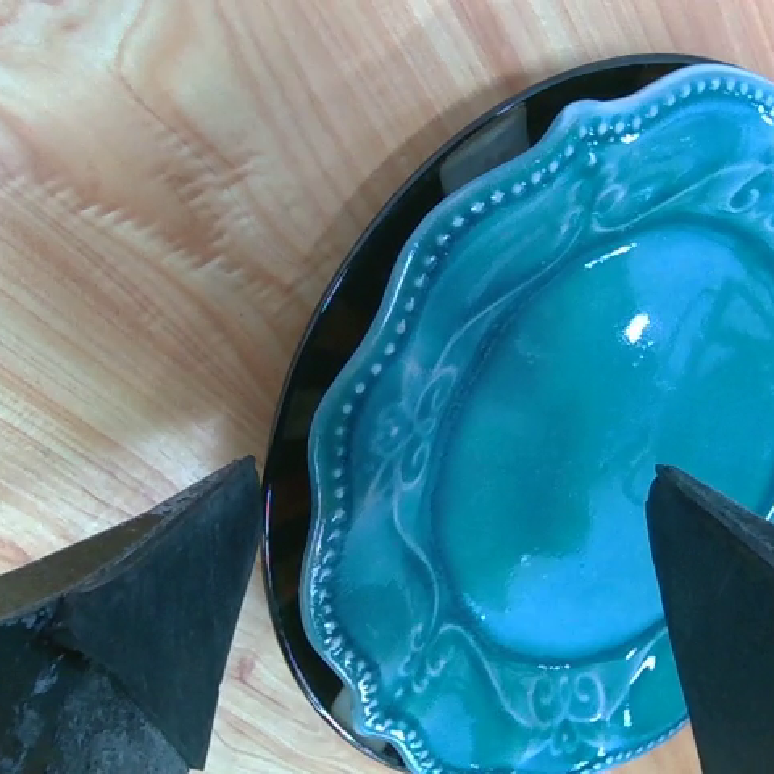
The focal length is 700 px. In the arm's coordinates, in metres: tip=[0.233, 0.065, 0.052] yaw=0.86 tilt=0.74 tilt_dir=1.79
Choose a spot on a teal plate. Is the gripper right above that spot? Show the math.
Teal plate: pixel (647, 307)
Where the gripper would land: (429, 453)
Error right in the picture ~ 0.067 m
Error up in the picture ~ 0.028 m
Picture right, in the arm's axes = (cos(yaw), sin(yaw)) = (cos(0.86), sin(0.86)) = (0.652, 0.758)
Picture up, in the arm's axes = (-sin(yaw), cos(yaw)) = (-0.758, 0.652)
Move = error right * picture right + error up * picture up = 0.067 * (0.652, 0.758) + 0.028 * (-0.758, 0.652) = (0.022, 0.069) m
Target = tip + move = (0.233, 0.065) + (0.022, 0.069) = (0.255, 0.134) m
Length of the move = sqrt(0.022**2 + 0.069**2) = 0.072 m
Lined up (within 0.02 m)? 0.072 >= 0.02, so no
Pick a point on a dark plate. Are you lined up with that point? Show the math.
Dark plate: pixel (508, 128)
Where the gripper would land: (429, 453)
Error right in the picture ~ 0.022 m
Error up in the picture ~ 0.071 m
Picture right, in the arm's axes = (cos(yaw), sin(yaw)) = (cos(0.86), sin(0.86)) = (0.652, 0.758)
Picture up, in the arm's axes = (-sin(yaw), cos(yaw)) = (-0.758, 0.652)
Move = error right * picture right + error up * picture up = 0.022 * (0.652, 0.758) + 0.071 * (-0.758, 0.652) = (-0.039, 0.063) m
Target = tip + move = (0.233, 0.065) + (-0.039, 0.063) = (0.194, 0.128) m
Length of the move = sqrt((-0.039)**2 + 0.063**2) = 0.074 m
Lined up (within 0.02 m)? 0.074 >= 0.02, so no
